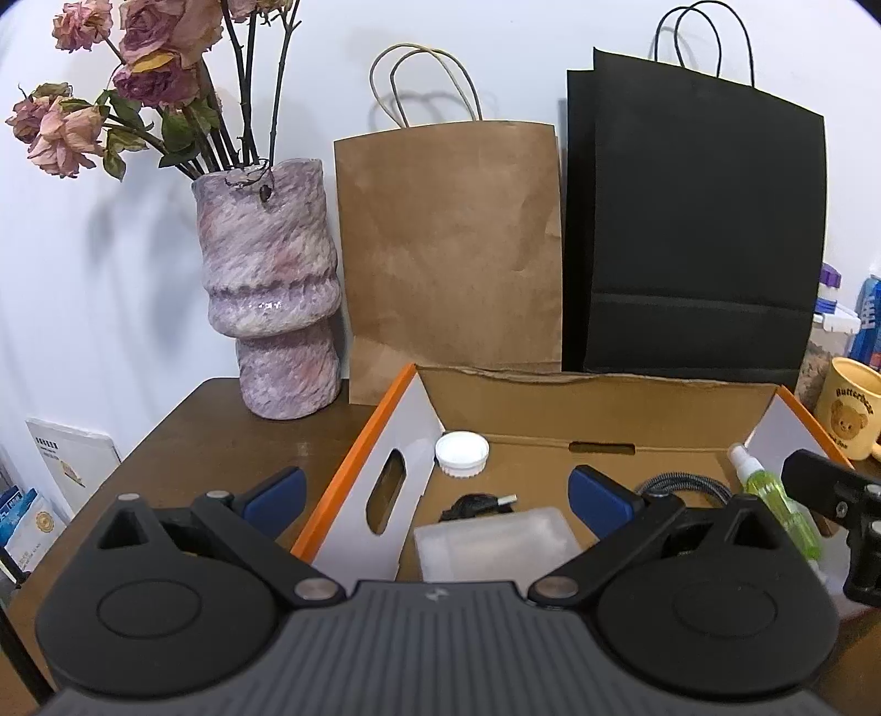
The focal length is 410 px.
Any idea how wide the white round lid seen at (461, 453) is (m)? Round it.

It measures about 0.04 metres.

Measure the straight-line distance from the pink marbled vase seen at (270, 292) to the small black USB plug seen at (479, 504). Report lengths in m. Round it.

About 0.24 metres, straight-line.

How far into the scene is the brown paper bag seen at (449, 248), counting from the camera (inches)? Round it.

That's 14 inches.

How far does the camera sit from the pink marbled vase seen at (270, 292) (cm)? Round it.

Around 32 centimetres.

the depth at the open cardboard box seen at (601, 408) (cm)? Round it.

The depth is 31 centimetres.

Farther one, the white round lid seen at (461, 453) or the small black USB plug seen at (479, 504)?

Probably the white round lid.

